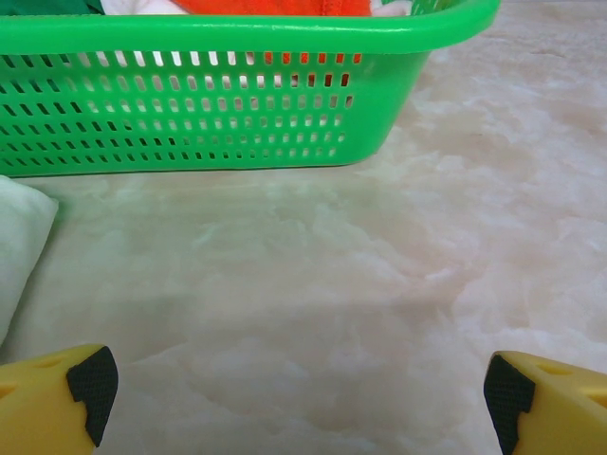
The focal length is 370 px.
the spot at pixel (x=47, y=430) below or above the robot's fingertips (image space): below
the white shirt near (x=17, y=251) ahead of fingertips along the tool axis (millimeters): 74
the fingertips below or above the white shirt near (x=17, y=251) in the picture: below
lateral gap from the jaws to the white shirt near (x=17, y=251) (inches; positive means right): -5.0
